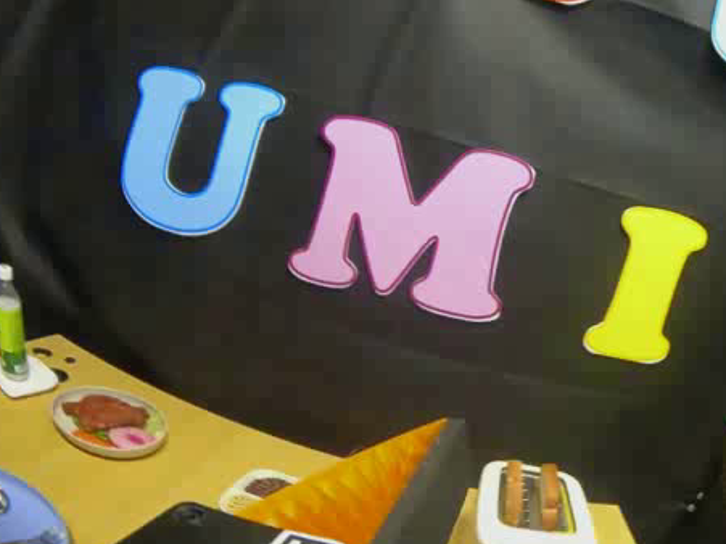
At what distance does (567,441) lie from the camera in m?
0.867

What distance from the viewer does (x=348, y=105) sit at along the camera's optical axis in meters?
0.852

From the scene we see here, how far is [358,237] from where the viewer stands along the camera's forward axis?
0.879 m

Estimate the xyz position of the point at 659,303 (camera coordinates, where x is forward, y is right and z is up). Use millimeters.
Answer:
(796, 496, -71)

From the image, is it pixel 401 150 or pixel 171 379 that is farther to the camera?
pixel 171 379

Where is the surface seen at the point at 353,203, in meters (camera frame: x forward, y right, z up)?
(0.873, -0.018, 0.126)

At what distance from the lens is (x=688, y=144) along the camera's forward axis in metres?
0.737

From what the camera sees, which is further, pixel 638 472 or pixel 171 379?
pixel 171 379

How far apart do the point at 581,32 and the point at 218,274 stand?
79.8 centimetres

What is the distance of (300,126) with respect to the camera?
87.1 cm

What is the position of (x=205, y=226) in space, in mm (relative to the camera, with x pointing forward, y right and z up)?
(926, -292, 81)

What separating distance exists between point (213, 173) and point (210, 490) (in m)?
0.575

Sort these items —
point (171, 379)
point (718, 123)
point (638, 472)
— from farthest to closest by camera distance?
point (171, 379) > point (638, 472) > point (718, 123)

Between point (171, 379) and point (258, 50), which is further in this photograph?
point (171, 379)

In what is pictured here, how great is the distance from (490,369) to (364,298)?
24.9cm

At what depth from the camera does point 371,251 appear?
0.878m

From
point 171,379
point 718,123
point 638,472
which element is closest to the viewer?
point 718,123

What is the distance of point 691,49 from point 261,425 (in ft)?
3.664

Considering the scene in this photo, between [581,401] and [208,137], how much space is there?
0.843 m

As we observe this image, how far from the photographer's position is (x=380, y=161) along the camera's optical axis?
854 mm

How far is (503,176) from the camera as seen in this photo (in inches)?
32.18

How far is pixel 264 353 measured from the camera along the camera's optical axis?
0.943 metres

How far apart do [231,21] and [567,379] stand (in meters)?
0.950
